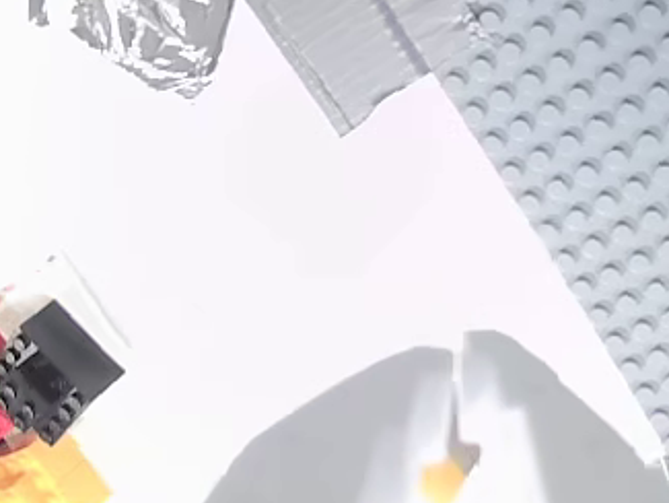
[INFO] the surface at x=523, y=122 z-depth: 21 cm.
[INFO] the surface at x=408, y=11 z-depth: 21 cm.
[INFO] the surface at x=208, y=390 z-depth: 31 cm.
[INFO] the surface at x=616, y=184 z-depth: 21 cm.
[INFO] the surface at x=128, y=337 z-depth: 31 cm.
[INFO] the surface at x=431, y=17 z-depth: 21 cm.
